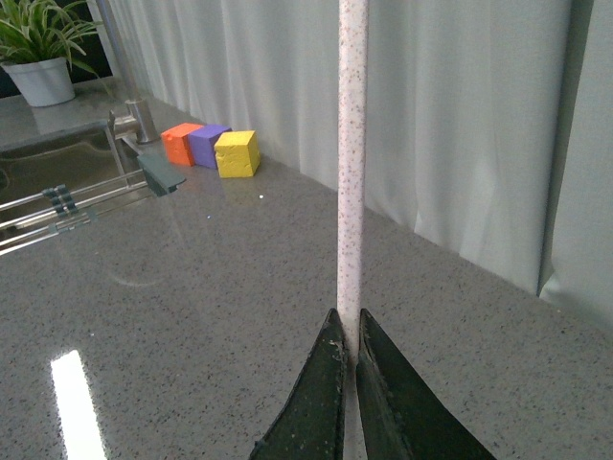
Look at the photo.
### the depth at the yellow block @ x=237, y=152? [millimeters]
The camera is 633 millimeters from the yellow block @ x=237, y=152.

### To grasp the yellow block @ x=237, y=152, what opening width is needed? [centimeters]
About 7.6 centimeters across.

